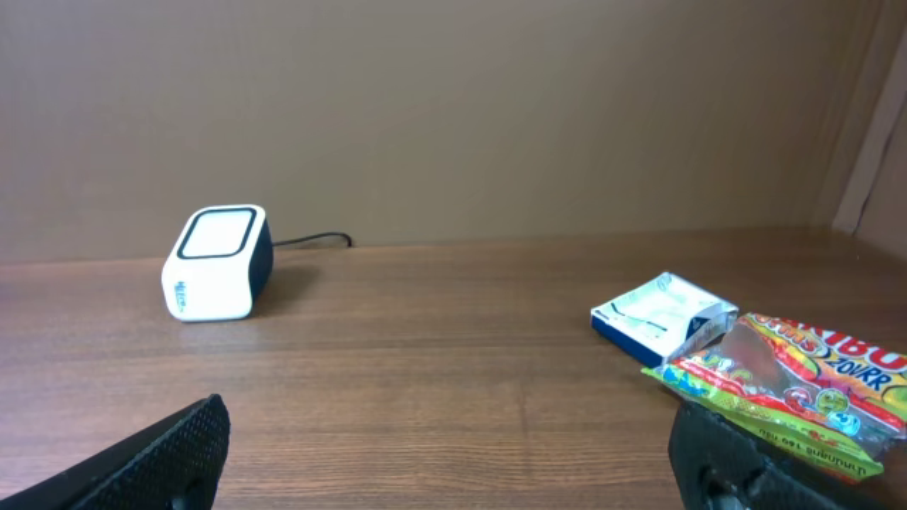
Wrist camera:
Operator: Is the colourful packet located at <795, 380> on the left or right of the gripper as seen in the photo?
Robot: Right for the colourful packet located at <795, 380>.
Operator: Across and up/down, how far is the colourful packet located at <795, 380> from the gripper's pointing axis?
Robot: Move the gripper 261 millimetres to the right and 159 millimetres down.
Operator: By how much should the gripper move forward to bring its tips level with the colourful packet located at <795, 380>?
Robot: About 204 millimetres, forward only.
